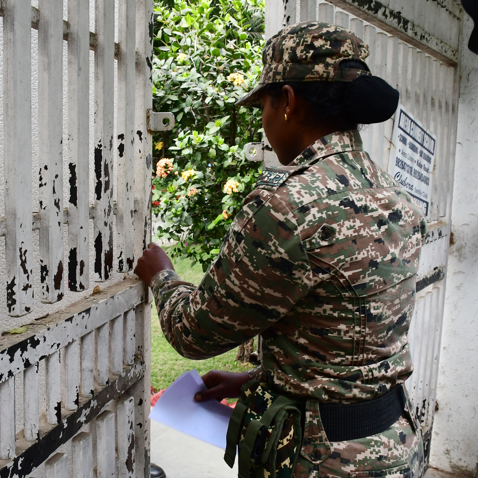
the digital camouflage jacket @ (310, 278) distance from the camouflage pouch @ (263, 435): 1 foot
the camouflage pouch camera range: 5 feet
